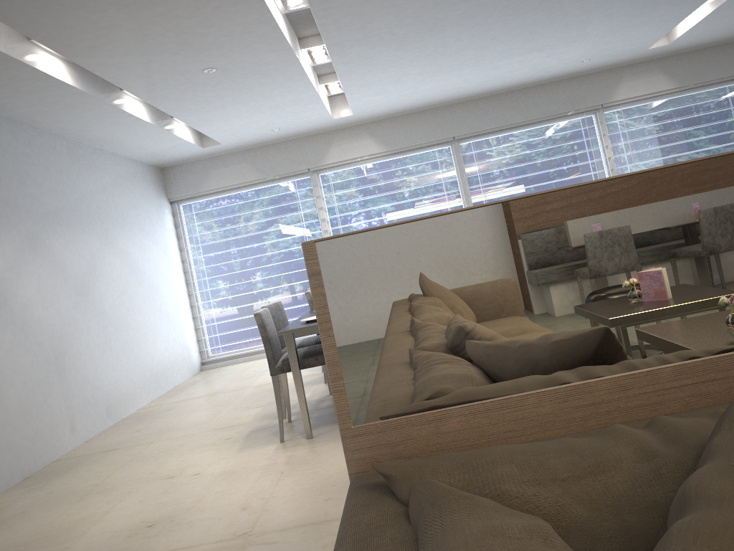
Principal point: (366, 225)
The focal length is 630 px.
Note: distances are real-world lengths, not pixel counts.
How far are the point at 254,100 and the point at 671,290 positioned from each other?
196 inches

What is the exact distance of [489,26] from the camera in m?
4.95

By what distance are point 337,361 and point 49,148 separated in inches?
197

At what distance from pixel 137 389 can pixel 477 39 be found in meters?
4.37

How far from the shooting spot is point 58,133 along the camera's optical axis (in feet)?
17.6

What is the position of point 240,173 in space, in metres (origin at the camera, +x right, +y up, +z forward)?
(-1.53, 0.62, 7.67)

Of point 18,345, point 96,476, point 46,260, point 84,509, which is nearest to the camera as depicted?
point 84,509

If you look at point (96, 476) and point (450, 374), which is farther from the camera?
point (96, 476)

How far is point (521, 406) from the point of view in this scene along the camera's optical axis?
1.05 m

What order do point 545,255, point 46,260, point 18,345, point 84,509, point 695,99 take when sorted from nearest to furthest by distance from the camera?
point 545,255, point 84,509, point 18,345, point 46,260, point 695,99

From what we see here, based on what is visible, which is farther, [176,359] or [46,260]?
[176,359]

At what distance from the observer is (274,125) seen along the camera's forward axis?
6.72 m

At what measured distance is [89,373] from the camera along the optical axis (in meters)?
5.13

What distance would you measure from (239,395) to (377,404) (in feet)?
15.3

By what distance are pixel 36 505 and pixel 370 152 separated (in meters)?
5.13

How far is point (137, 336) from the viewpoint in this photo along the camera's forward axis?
241 inches

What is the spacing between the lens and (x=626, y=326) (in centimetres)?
105

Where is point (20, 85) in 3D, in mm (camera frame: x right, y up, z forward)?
(-2252, 912, 4118)

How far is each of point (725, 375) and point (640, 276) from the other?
0.68 ft

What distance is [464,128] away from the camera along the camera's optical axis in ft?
24.7

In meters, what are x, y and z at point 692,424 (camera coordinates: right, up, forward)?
(0.44, -0.27, 0.85)

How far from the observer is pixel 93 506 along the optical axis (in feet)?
10.6
